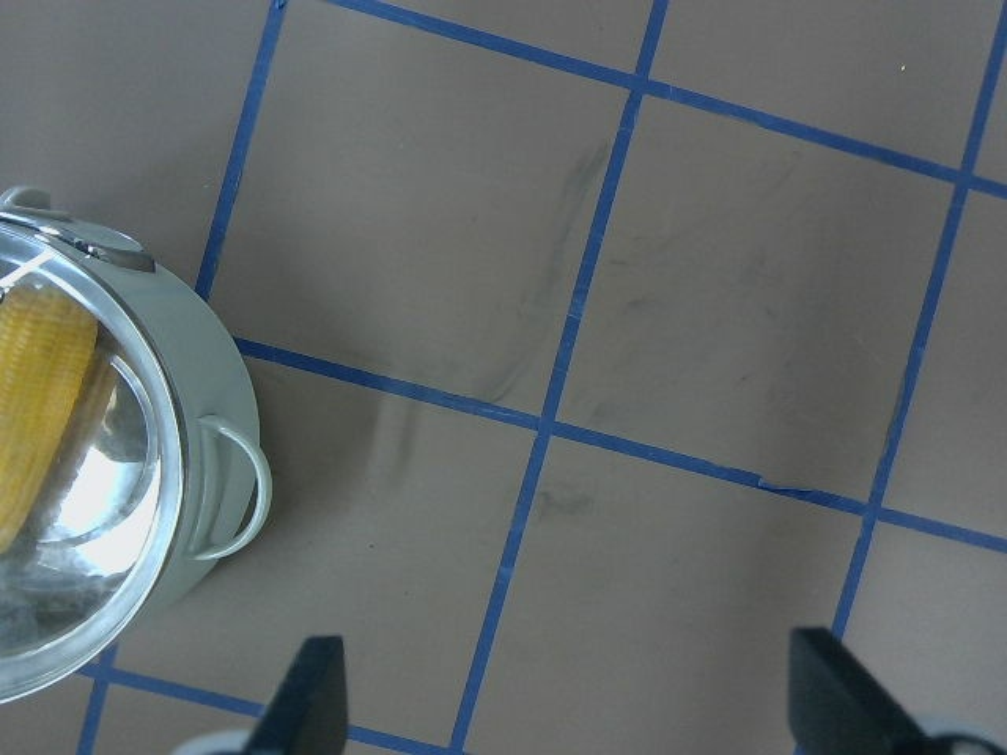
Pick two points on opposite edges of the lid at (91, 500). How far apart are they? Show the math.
True span ≈ 20.0 cm
Edge pixels: (91, 250), (91, 656)
Apparent span = 656 - 250 = 406 px
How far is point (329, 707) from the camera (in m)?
0.132
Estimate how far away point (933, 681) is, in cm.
51.2
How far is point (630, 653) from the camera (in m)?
0.502
